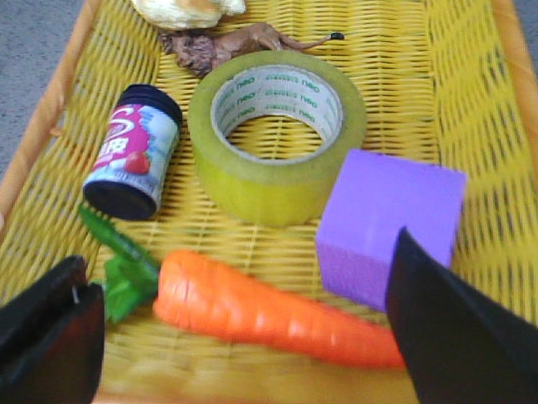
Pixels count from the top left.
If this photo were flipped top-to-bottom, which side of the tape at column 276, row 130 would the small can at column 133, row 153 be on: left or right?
left
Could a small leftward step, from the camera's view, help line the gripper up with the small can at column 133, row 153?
yes
